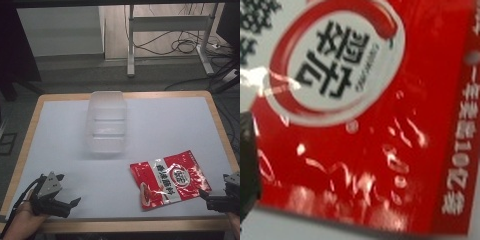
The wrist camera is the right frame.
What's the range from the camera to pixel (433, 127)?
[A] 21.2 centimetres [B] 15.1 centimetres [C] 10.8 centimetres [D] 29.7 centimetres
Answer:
B
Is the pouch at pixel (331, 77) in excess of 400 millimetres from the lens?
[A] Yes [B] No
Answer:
B
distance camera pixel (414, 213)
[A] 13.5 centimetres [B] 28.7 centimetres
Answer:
A
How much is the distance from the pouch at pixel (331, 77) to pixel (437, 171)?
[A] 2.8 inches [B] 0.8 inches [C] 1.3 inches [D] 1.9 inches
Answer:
A
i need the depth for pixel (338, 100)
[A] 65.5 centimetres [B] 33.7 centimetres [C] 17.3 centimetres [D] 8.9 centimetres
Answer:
C
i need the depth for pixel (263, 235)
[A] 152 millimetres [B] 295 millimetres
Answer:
A
